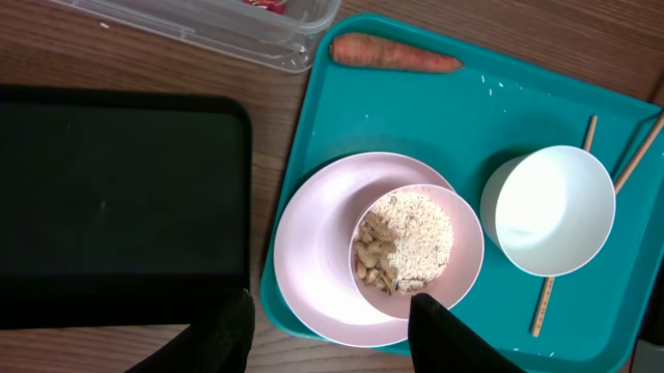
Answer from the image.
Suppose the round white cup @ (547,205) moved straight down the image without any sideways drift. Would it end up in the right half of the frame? Yes
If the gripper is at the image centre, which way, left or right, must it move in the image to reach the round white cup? Right
